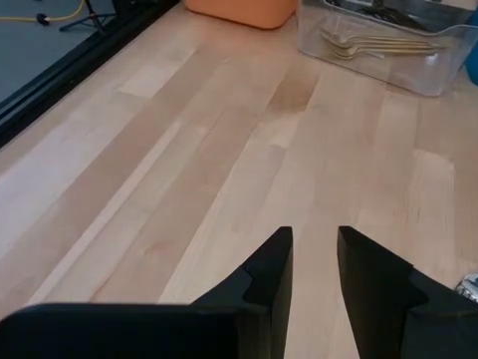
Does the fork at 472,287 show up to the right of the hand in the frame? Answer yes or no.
Yes.
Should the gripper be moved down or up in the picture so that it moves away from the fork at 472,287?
Up.
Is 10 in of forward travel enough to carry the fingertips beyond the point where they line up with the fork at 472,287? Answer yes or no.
Yes.
